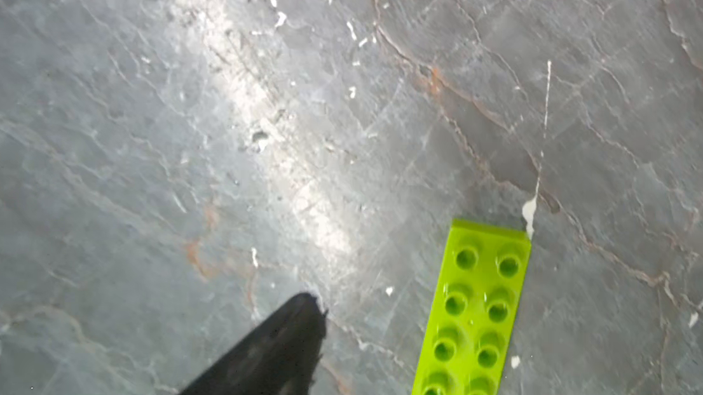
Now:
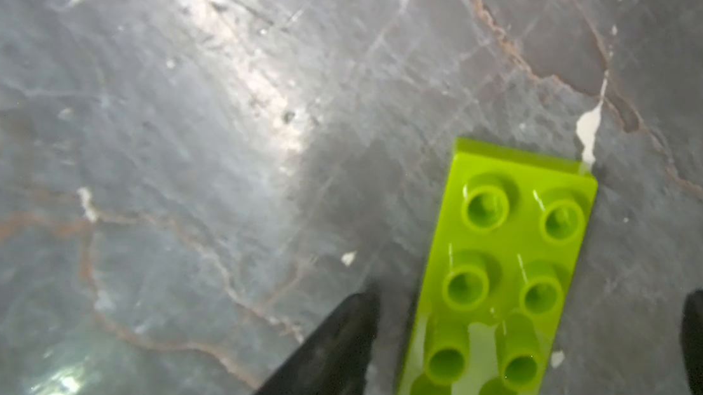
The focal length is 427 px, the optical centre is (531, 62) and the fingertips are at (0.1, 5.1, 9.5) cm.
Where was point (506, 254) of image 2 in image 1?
[477, 286]
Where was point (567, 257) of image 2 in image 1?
[514, 289]
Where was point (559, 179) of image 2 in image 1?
[508, 241]
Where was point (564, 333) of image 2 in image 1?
[518, 343]
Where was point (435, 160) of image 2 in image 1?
[439, 231]
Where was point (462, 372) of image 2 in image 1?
[452, 358]
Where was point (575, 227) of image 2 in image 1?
[517, 269]
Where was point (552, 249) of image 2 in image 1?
[504, 283]
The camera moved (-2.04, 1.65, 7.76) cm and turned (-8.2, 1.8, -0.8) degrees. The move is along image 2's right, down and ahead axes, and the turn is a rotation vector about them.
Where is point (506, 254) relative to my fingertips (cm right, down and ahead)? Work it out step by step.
In image 1: (477, 286)
Lens distortion: small
Corrected for the turn = (477, 286) rotated by (8.2, -1.8, 0.8) degrees = (464, 213)
Shift in x = 464 − 506 = -42 px
Pixels from centre = 464 − 531 = -67 px
Depth = (focal length × move right − pixels from centre × move ahead) ÷ shift = (427 × (-2.04) − (-67) × 7.76) ÷ (-42) = (-871.08 − (-519.92)) ÷ (-42) = -351.16 ÷ (-42) = 8.4 cm
Right of the camera ≈ -0.5 cm
Down from the camera ≈ 3.5 cm
Offset = (right, down, depth) − fingertips = (-0.5, 3.5, 8.4) − (0.1, 5.1, 9.5) = (-0.6, -1.6, -1.1) cm
Between the fingers? no
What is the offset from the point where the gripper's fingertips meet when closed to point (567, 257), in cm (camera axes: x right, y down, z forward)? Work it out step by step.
In image 1: (514, 289)
Lens distortion: small
Corrected for the turn = (514, 289) rotated by (8.2, -1.8, 0.8) degrees = (499, 216)
Shift in x = 499 − 567 = -68 px
Pixels from centre = 499 − 531 = -32 px
Depth = (focal length × move right − pixels from centre × move ahead) ÷ shift = (427 × (-2.04) − (-32) × 7.76) ÷ (-68) = (-871.08 − (-248.32)) ÷ (-68) = -622.76 ÷ (-68) = 9.2 cm
Right of the camera ≈ 0.8 cm
Down from the camera ≈ 3.9 cm
Offset = (right, down, depth) − fingertips = (0.8, 3.9, 9.2) − (0.1, 5.1, 9.5) = (0.7, -1.2, -0.3) cm
Between the fingers? maybe
